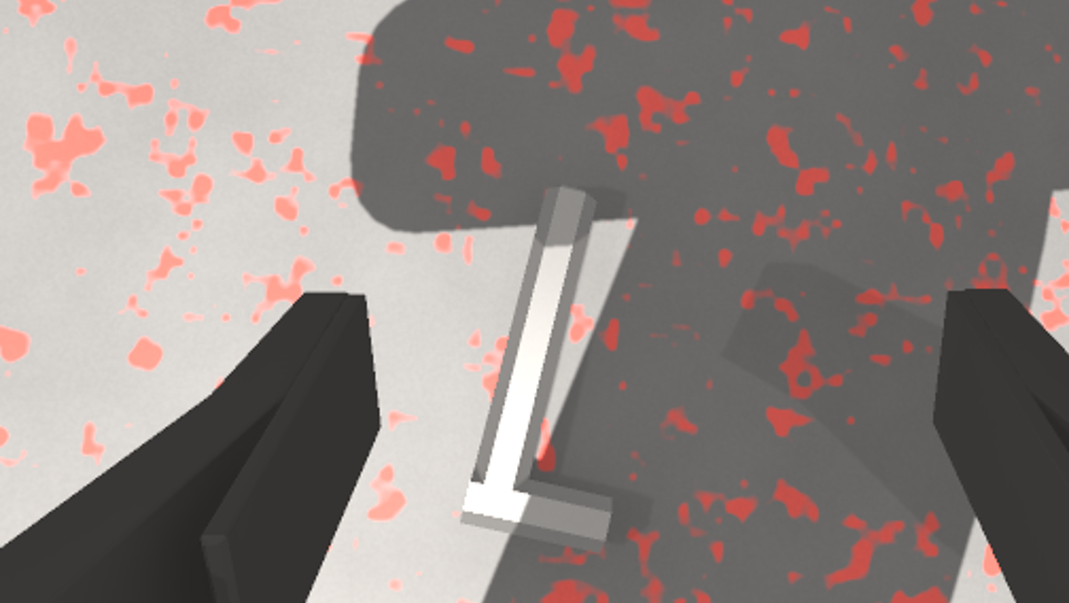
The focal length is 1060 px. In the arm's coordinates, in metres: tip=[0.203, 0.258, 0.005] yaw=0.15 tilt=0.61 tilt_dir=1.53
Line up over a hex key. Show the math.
Hex key: pixel (529, 393)
Where the gripper would land, going straight down: (606, 393)
Error right in the image ≈ -0.013 m
Error up in the image ≈ 0.000 m
Image right, in the arm's axes = (cos(yaw), sin(yaw)) = (cos(0.15), sin(0.15)) = (0.989, 0.149)
Image up, in the arm's axes = (-sin(yaw), cos(yaw)) = (-0.149, 0.989)
Move = error right * image right + error up * image up = -0.013 * (0.989, 0.149) + 0.000 * (-0.149, 0.989) = (-0.013, -0.002) m
Target = tip + move = (0.203, 0.258) + (-0.013, -0.002) = (0.190, 0.256) m
Length of the move = sqrt((-0.013)^2 + (-0.002)^2) = 0.013 m
Lined up before moving (within 0.02 m)? 0.013 < 0.02, so yes
